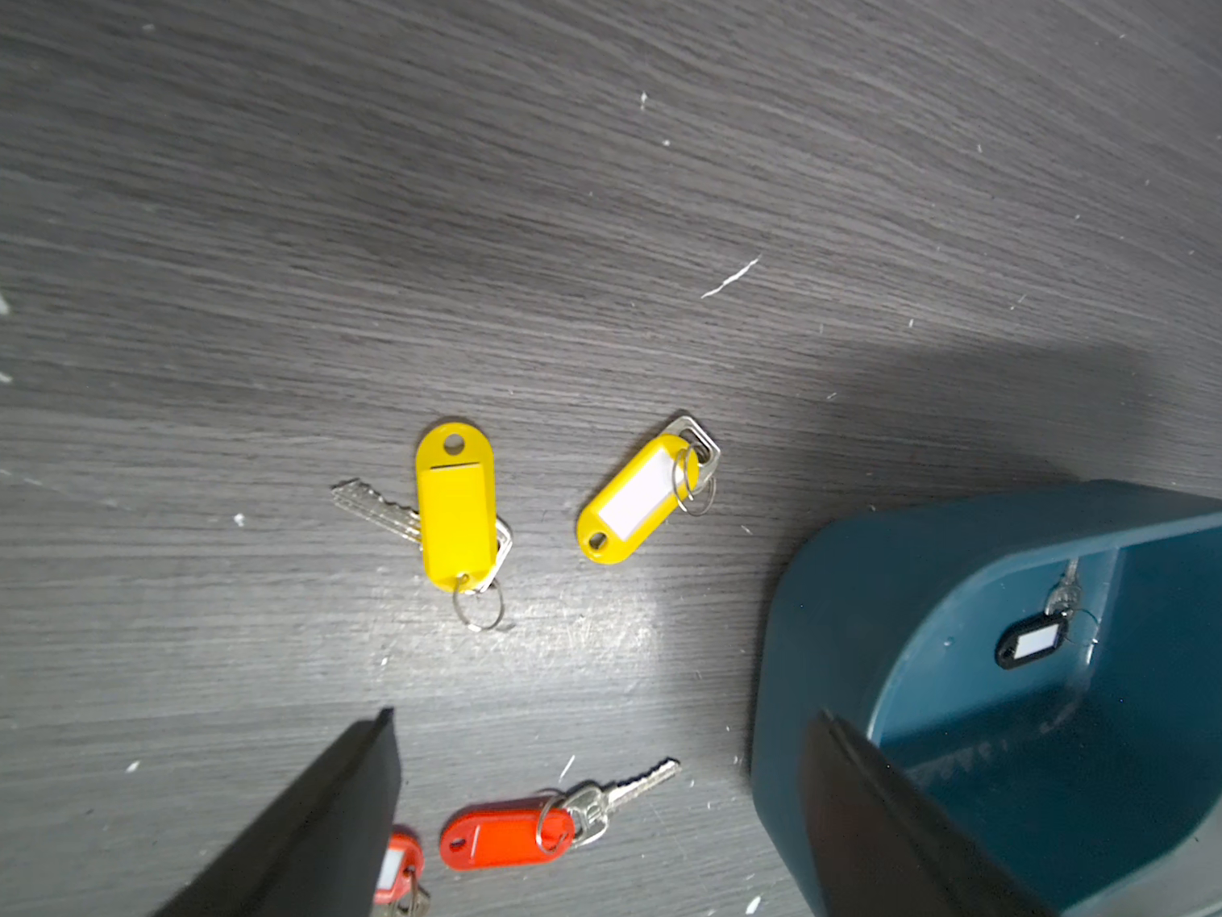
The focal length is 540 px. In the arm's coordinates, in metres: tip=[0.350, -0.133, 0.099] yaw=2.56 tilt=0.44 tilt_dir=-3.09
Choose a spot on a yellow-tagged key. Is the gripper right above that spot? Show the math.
Yellow-tagged key: pixel (674, 466)
Where the gripper would land: (496, 569)
Error right in the image ≈ 0.059 m
Error up in the image ≈ 0.027 m
Image right, in the arm's axes = (cos(yaw), sin(yaw)) = (cos(2.56), sin(2.56)) = (-0.836, 0.549)
Image up, in the arm's axes = (-sin(yaw), cos(yaw)) = (-0.549, -0.836)
Move = error right × image right + error up × image up = 0.059 × (-0.836, 0.549) + 0.027 × (-0.549, -0.836) = (-0.064, 0.010) m
New position = tip + move = (0.350, -0.133) + (-0.064, 0.010) = (0.286, -0.123) m
Length of the move = √((-0.064)² + 0.010²) = 0.065 m
Lined up (within 0.02 m)? 0.065 ≥ 0.02, so no
